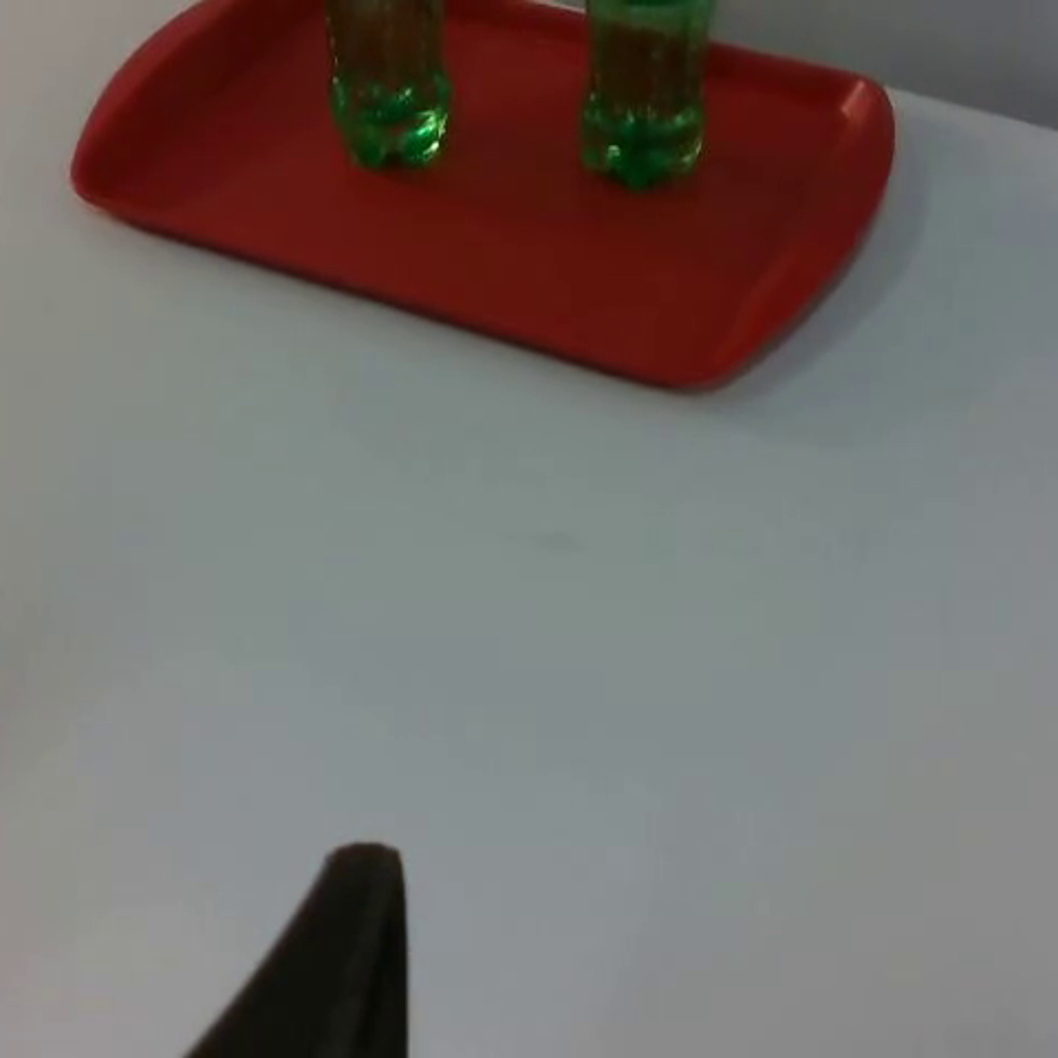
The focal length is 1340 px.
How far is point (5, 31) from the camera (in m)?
0.792
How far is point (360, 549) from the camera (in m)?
0.522
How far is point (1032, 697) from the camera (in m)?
0.466
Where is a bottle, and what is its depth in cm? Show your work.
Position in the image: (389, 67)
Opposite edges: (330, 84), (447, 79)
Apparent span = √((447 − 330)² + (84 − 79)²) = 117 px
True span ≈ 5.7 cm
Depth = focal length × true span / apparent span = 1340 × 5.7 / 117 = 65.3 cm
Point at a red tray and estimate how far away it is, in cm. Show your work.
Position in the image: (664, 287)
Opposite edges: (111, 83), (851, 251)
Apparent span = √((851 − 111)² + (251 − 83)²) = 759 px
True span ≈ 37.8 cm
Depth = focal length × true span / apparent span = 1340 × 37.8 / 759 = 66.7 cm
